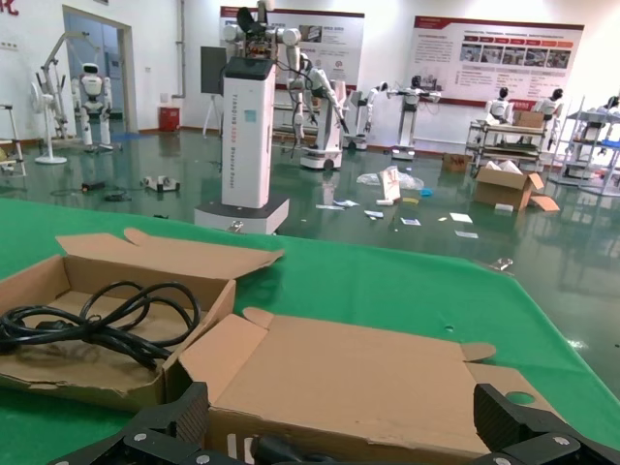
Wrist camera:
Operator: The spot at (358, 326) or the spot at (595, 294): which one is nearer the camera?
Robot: spot at (358, 326)
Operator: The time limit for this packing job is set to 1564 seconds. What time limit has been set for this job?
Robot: The time limit is 1564 seconds.
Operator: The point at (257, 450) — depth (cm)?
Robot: 26
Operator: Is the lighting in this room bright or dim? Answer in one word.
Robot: Bright
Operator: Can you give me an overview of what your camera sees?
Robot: Two cardboard boxes with their flaps spread rest on a green surface in front of you, and the left one holds a coiled black cable. Behind them is a large room with a shiny green floor, several white robots, and scattered papers and packaging. Posters hang on the white walls at the back.
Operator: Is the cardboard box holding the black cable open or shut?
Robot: It is open.
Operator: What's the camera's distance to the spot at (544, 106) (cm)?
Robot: 604
